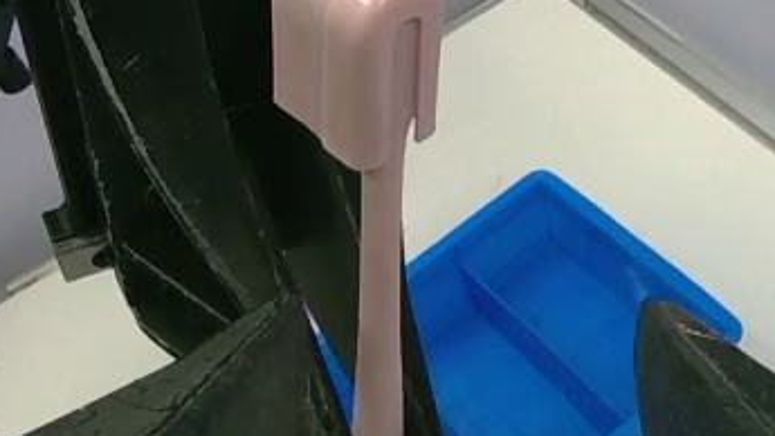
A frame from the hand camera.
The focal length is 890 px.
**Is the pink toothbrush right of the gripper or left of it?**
left

